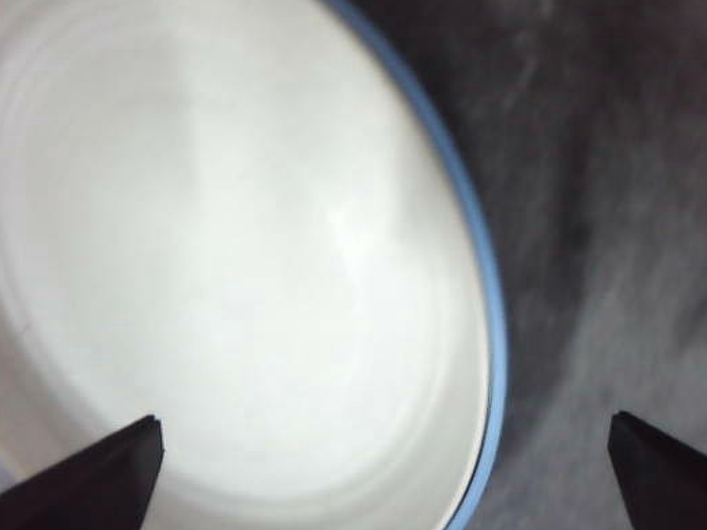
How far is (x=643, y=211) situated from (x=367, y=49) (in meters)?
0.073

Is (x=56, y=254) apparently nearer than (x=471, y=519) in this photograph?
No

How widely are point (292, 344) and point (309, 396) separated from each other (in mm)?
18

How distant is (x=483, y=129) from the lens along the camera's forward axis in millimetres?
150

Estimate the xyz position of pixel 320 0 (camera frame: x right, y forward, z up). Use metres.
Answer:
(-0.007, 0.141, 0.059)

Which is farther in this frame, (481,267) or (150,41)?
(150,41)

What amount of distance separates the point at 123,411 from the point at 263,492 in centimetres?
6.6

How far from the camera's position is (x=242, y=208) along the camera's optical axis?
0.191 metres

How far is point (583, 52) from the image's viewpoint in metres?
0.134

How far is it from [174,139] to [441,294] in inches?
3.80

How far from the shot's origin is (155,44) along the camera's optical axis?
0.181 meters

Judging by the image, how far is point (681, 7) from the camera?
12.2 centimetres

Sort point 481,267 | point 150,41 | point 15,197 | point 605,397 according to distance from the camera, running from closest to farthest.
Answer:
point 481,267, point 605,397, point 150,41, point 15,197

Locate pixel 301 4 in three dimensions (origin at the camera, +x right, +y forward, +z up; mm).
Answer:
(-12, 145, 60)

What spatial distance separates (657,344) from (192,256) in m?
0.141

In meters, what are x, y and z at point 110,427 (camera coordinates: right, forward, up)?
(-0.095, 0.246, -0.064)

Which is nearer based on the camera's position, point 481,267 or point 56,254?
point 481,267

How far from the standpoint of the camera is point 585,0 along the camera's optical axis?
131 mm

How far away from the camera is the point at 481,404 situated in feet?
0.486

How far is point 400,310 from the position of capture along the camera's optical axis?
0.562 feet

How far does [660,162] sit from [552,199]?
24 mm

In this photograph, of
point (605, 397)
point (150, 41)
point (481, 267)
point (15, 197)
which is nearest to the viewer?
point (481, 267)

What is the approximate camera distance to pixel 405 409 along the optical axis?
7.02 inches
